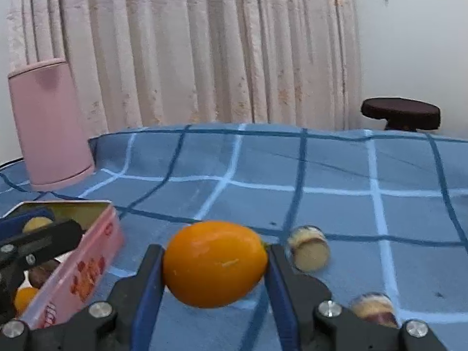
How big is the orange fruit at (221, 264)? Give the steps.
Actual span: about 3.8 cm
Opposite edges: (162, 264), (266, 264)
Apparent span = 266 - 162 = 104 px
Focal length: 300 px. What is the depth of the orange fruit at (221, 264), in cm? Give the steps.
Depth = focal length * actual span / apparent span = 300 * 3.8 / 104 = 11.0 cm
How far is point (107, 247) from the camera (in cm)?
28.0
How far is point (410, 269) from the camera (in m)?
0.215
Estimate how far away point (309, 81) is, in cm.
194.3
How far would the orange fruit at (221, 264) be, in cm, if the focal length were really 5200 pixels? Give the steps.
Depth = focal length * actual span / apparent span = 5200 * 3.8 / 104 = 190.0 cm
